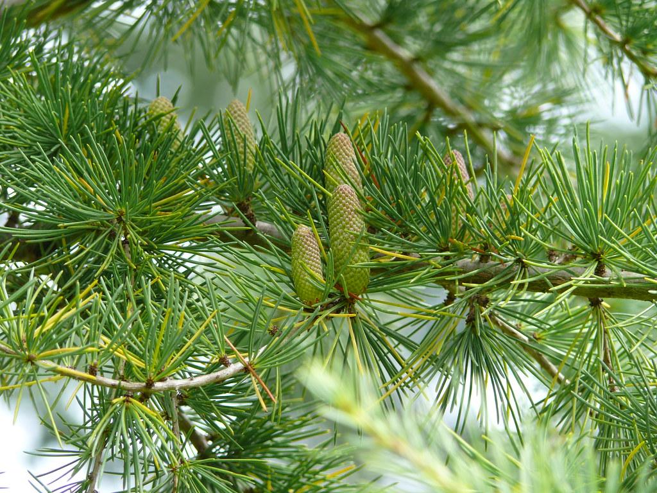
The distance between the lens and the green pine cone at <347, 239> is 45.3cm.
From one end to the other, the green pine cone at <347, 239> is roughly 4.8cm.
